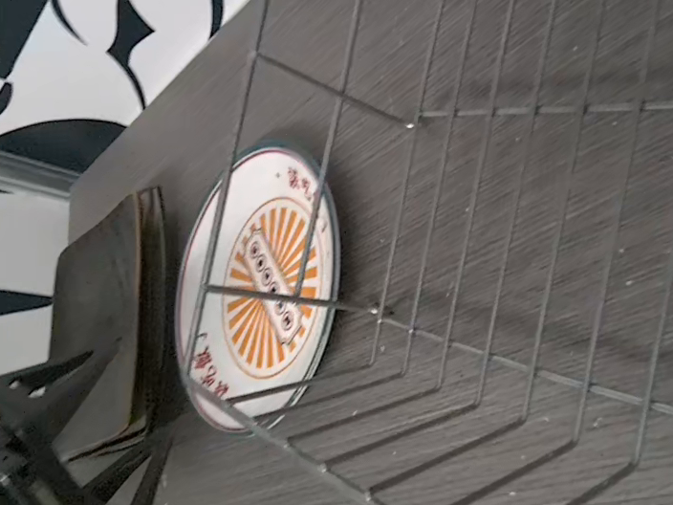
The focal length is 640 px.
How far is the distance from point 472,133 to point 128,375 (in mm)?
343

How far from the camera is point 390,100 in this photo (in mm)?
422

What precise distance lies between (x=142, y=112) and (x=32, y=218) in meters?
0.26

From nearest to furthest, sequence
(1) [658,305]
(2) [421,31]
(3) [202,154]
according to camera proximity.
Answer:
(1) [658,305] < (2) [421,31] < (3) [202,154]

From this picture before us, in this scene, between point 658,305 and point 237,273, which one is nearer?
point 658,305

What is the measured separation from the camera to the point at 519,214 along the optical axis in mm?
329

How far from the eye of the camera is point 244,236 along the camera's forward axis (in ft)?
1.69

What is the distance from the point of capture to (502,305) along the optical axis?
1.076ft

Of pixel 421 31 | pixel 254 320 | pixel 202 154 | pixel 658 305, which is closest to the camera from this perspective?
pixel 658 305

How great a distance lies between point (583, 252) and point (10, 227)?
0.77 meters

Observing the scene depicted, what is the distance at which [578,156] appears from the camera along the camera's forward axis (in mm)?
309

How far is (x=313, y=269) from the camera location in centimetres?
44.1

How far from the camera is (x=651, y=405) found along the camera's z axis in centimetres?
26.1

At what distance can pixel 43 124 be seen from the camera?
31.40 inches

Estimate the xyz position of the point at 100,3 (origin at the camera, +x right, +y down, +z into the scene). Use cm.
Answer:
(-22.8, -22.7, 63.6)

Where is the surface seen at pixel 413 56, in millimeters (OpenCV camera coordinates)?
(50, -118, 411)

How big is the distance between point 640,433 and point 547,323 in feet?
0.21

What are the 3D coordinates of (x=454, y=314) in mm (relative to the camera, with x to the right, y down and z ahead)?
(65, 32, 350)

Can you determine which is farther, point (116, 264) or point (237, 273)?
point (116, 264)

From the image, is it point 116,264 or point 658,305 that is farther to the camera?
point 116,264

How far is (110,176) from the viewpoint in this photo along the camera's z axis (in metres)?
0.77

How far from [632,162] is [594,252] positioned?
0.04 metres

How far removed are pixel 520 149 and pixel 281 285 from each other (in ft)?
0.67
